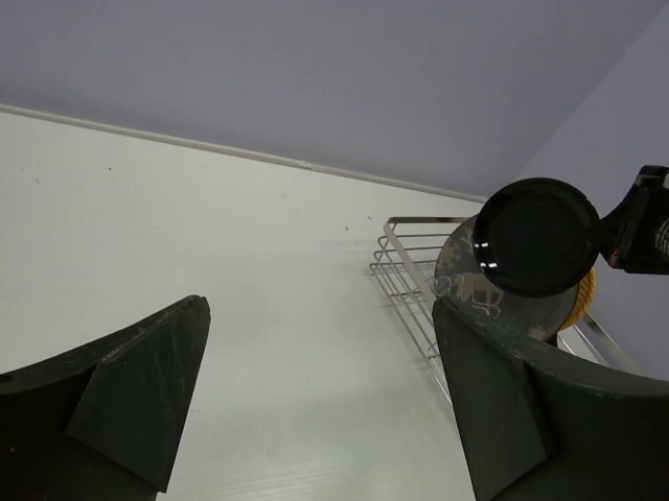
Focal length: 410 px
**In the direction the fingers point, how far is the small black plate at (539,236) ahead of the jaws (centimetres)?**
25.1 centimetres

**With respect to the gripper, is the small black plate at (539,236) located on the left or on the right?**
right

